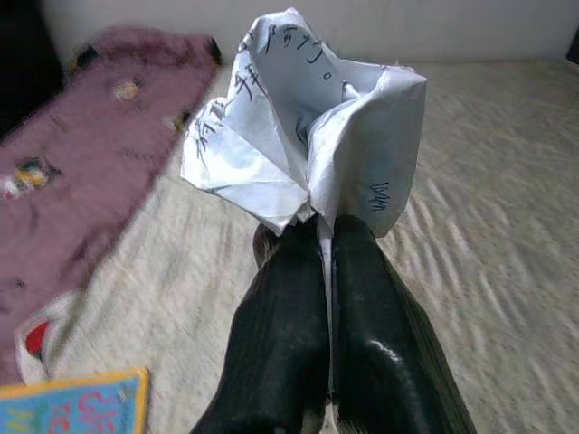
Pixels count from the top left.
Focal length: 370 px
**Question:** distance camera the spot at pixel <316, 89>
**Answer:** 3.9 inches

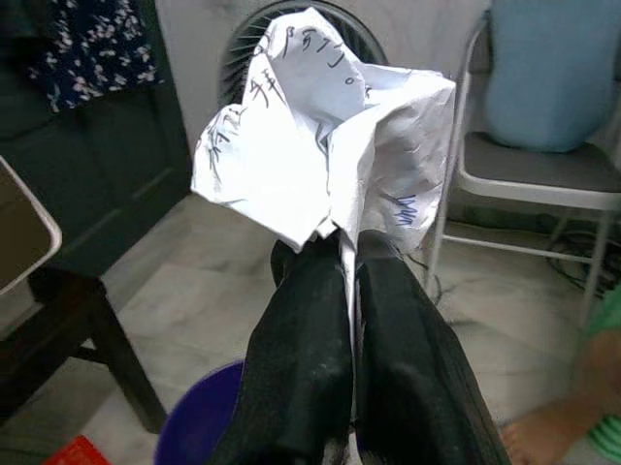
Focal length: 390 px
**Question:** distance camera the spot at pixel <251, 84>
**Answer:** 3.9 inches

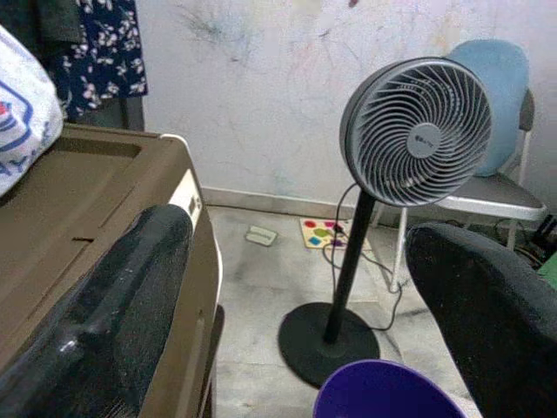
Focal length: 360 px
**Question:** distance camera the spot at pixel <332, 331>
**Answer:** 38.7 inches

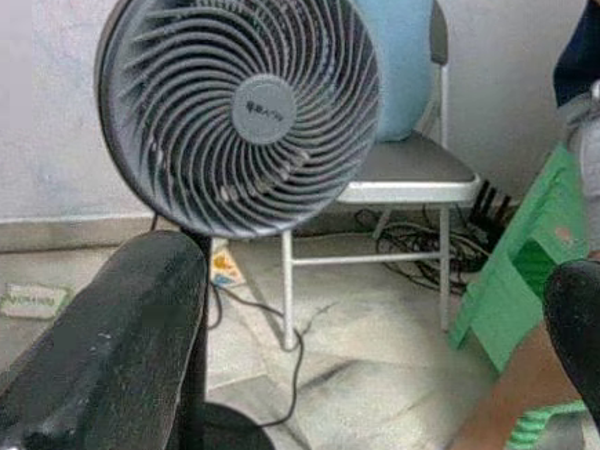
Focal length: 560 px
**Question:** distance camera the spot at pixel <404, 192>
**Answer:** 42.0 inches

